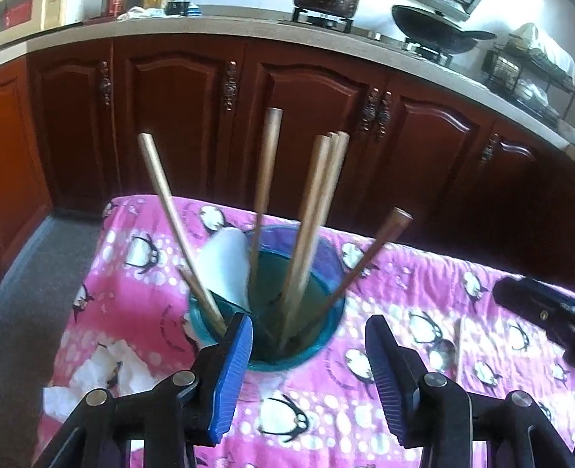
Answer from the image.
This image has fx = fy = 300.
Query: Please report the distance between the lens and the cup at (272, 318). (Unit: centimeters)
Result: Its depth is about 26 centimeters.
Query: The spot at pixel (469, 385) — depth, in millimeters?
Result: I'd estimate 303 millimeters.
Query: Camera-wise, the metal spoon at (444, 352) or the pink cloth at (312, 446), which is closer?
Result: It looks like the pink cloth is nearer.
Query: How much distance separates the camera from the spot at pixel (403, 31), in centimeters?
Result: Looks like 85 centimeters.
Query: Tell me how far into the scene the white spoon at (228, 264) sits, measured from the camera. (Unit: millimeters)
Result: Looks like 248 millimeters.
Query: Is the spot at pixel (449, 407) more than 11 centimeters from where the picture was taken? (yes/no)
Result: No.
